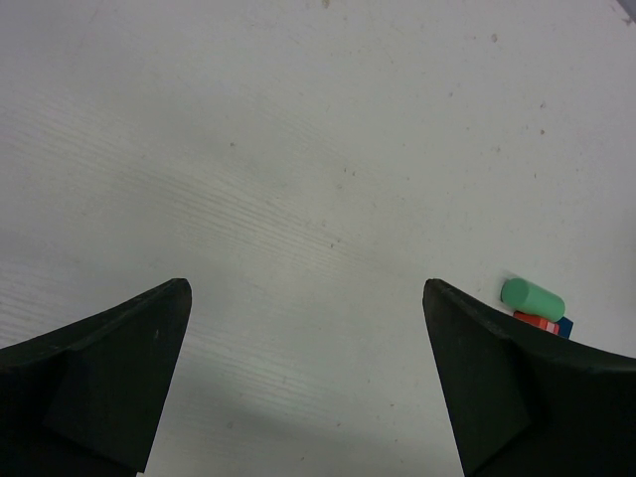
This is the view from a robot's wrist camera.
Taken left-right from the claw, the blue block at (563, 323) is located 10.3 inches to the right.
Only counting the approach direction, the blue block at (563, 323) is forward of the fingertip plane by 4.8 inches.
